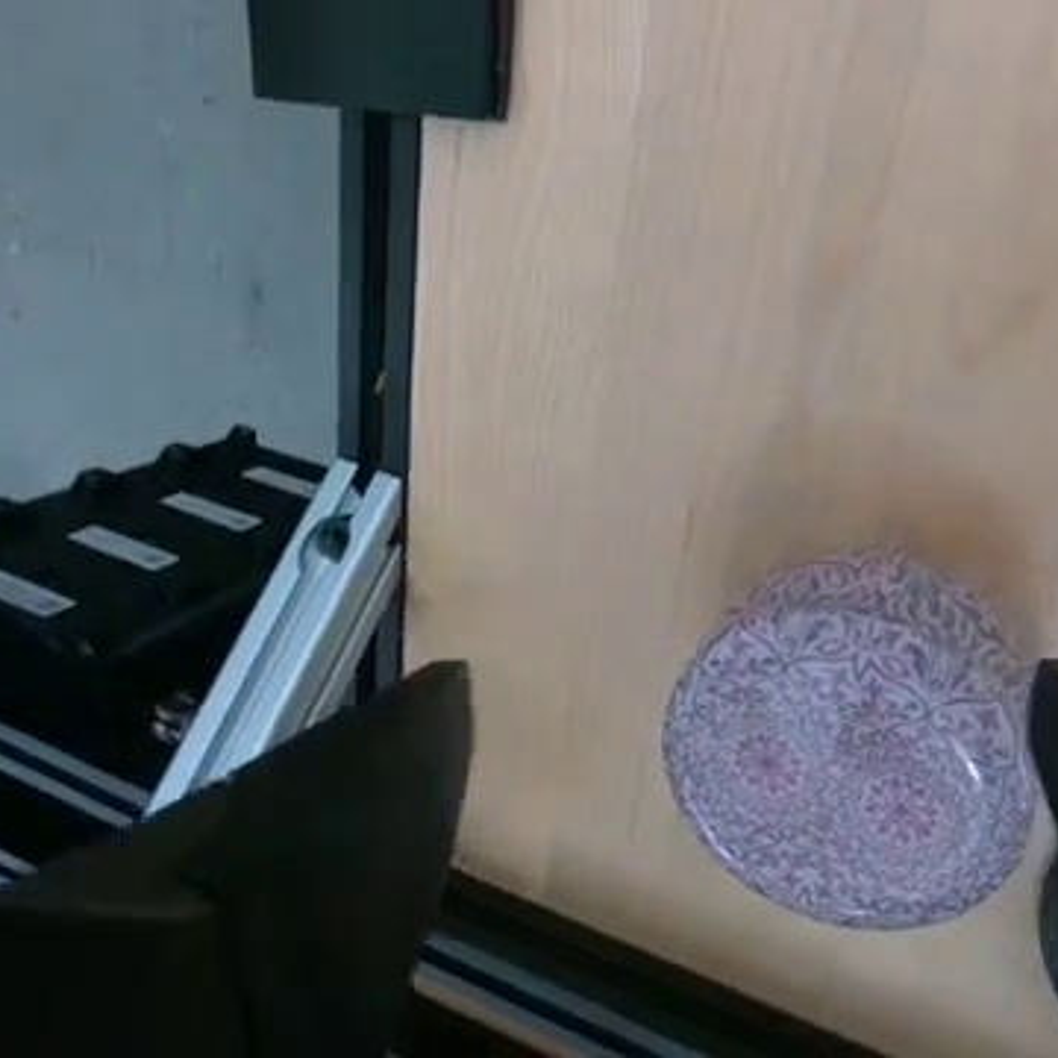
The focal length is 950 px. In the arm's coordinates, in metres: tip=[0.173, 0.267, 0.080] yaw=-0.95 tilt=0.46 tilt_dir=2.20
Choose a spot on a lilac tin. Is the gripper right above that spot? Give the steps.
Lilac tin: at (850, 739)
Going straight down, the gripper lands at: (897, 504)
Error right in the image ≈ 0.004 m
Error up in the image ≈ -0.027 m
Image right, in the arm's axes = (cos(yaw), sin(yaw)) = (cos(-0.95), sin(-0.95)) = (0.582, -0.813)
Image up, in the arm's axes = (-sin(yaw), cos(yaw)) = (0.813, 0.582)
Move = error right * image right + error up * image up = 0.004 * (0.582, -0.813) + (-0.027) * (0.813, 0.582) = (-0.020, -0.019) m
New position = tip + move = (0.173, 0.267) + (-0.020, -0.019) = (0.153, 0.248) m
Distance to move = sqrt((-0.020)^2 + (-0.019)^2) = 0.028 m
Lined up (within 0.02 m)? 0.028 >= 0.02, so no
